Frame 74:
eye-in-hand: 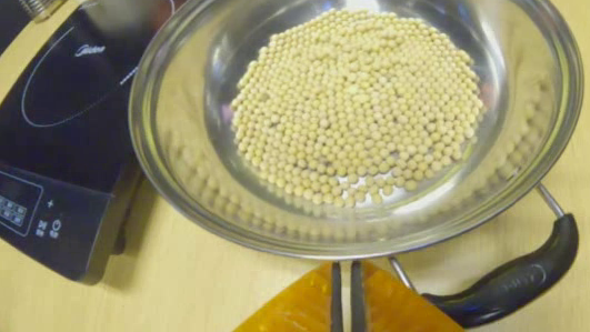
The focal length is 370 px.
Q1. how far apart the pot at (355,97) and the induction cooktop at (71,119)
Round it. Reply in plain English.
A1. It comes to 24 cm.

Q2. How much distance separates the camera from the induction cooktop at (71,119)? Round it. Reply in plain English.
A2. Roughly 26 cm from the viewpoint.

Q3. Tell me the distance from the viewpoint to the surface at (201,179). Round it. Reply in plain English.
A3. About 20 cm from the camera.

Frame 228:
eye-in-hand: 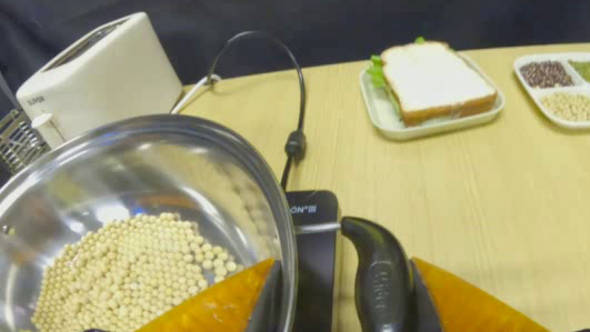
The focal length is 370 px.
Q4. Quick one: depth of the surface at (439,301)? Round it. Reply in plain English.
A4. 10 cm or so.

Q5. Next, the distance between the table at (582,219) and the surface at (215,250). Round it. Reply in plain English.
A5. 28 cm or so.

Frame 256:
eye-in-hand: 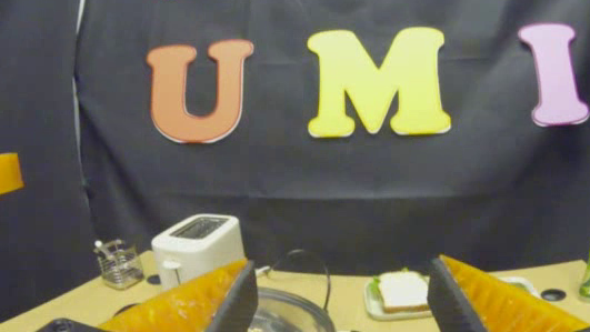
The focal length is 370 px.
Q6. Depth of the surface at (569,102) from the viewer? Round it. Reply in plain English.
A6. Roughly 71 cm from the viewpoint.

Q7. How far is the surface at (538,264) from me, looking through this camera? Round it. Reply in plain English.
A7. I'd say 79 cm.

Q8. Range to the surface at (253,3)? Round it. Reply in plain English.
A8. I'd estimate 92 cm.

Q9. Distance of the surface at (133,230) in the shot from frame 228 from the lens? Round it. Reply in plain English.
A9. 25 cm or so.

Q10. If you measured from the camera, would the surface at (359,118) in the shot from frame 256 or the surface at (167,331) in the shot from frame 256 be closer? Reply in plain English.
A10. Closer: the surface at (167,331) in the shot from frame 256

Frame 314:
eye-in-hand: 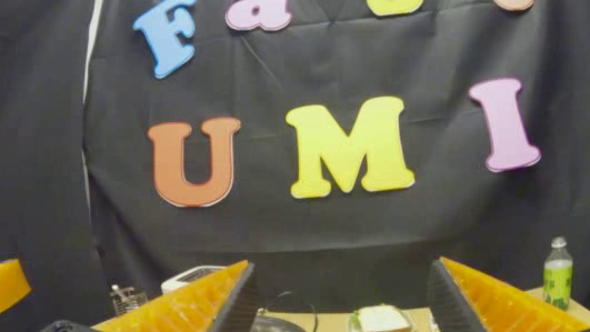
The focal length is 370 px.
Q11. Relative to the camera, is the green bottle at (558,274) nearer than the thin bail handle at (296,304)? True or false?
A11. True

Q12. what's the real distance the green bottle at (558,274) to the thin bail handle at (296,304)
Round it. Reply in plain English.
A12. Roughly 74 cm in a straight line.

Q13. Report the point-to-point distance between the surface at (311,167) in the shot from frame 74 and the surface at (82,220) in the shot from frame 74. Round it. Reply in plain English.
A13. Looks like 16 cm.

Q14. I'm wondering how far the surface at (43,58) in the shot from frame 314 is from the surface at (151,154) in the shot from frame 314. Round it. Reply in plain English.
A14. It's about 57 cm.

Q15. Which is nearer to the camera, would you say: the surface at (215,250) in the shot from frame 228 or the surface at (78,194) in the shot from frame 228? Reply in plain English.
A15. Looks like the surface at (215,250) in the shot from frame 228.

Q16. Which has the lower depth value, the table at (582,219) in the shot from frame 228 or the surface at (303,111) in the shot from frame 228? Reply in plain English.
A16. The table at (582,219) in the shot from frame 228 is nearer.

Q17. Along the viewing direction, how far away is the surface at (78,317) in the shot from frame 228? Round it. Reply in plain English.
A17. Estimated at 20 cm.

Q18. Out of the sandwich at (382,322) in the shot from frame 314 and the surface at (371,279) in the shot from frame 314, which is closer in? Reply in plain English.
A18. The sandwich at (382,322) in the shot from frame 314 is nearer.

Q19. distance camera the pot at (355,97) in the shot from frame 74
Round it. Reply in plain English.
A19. I'd estimate 23 cm.

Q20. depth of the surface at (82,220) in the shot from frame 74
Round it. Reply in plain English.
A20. Approximately 21 cm.

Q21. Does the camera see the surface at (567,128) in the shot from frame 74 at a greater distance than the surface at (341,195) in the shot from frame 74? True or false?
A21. False

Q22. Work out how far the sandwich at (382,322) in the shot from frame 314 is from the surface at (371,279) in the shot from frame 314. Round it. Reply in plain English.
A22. Approximately 26 cm.

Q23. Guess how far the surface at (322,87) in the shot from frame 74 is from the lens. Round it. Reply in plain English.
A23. Looks like 24 cm.

